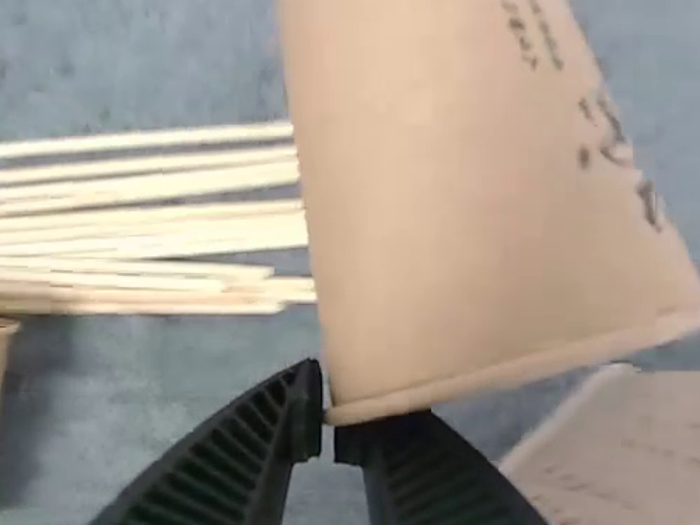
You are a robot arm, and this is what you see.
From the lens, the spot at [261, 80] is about 33 cm away.
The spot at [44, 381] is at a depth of 29 cm.
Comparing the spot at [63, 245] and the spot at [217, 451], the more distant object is the spot at [63, 245].
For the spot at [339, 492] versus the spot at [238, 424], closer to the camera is the spot at [238, 424].
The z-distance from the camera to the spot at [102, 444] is 29 cm.
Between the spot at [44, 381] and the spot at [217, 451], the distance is 22 cm.
